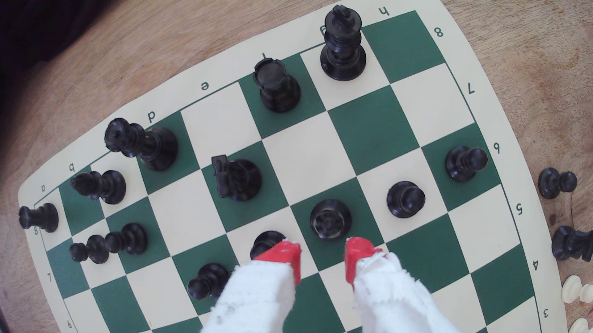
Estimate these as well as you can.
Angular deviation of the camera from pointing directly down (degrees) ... 8
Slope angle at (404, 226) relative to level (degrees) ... 1
